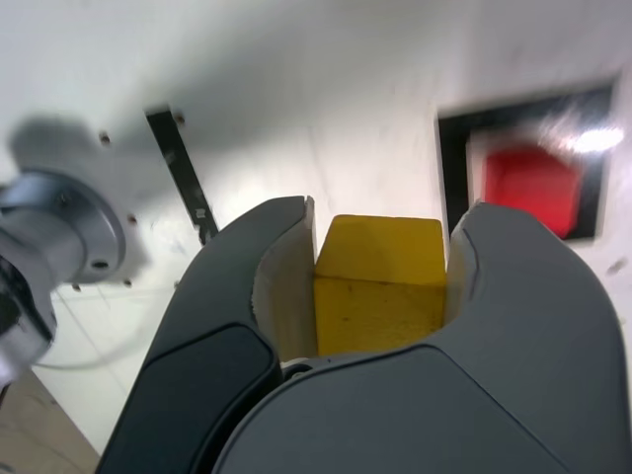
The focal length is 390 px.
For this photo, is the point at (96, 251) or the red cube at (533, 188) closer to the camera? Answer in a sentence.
The red cube at (533, 188) is closer to the camera.

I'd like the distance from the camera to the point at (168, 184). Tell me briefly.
293 mm, roughly.

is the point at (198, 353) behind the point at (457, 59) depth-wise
no

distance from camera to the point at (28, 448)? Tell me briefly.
Close to 1986 mm.

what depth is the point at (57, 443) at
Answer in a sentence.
Its depth is about 2058 mm.

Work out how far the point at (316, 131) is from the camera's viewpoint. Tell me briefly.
About 255 mm from the camera.

